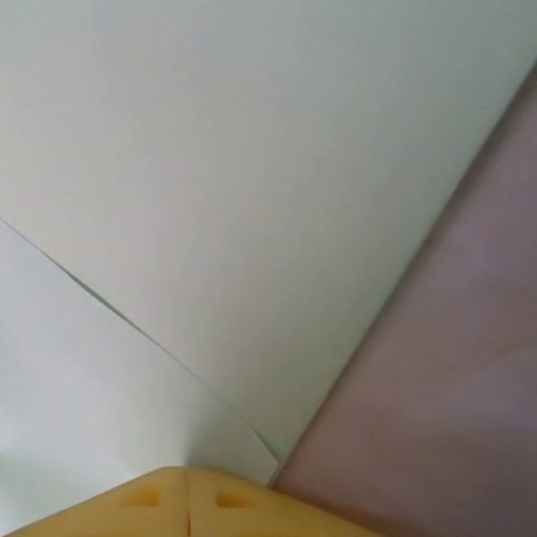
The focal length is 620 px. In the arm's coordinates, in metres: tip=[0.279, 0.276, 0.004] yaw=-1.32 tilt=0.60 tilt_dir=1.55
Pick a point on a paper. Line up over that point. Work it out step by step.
Paper: pixel (227, 96)
Going straight down, the gripper lands at: (195, 497)
Gap right in the picture ≈ 0.006 m
Gap up in the picture ≈ 0.059 m
Picture right, in the arm's axes = (cos(yaw), sin(yaw)) = (cos(-1.32), sin(-1.32)) = (0.248, -0.969)
Picture up, in the arm's axes = (-sin(yaw), cos(yaw)) = (0.969, 0.248)
Move = gap right × picture right + gap up × picture up = 0.006 × (0.248, -0.969) + 0.059 × (0.969, 0.248) = (0.059, 0.009) m
New position = tip + move = (0.279, 0.276) + (0.059, 0.009) = (0.338, 0.285) m
Length of the move = √(0.059² + 0.009²) = 0.060 m
Lined up before the move (within 0.02 m)? 0.060 ≥ 0.02, so no
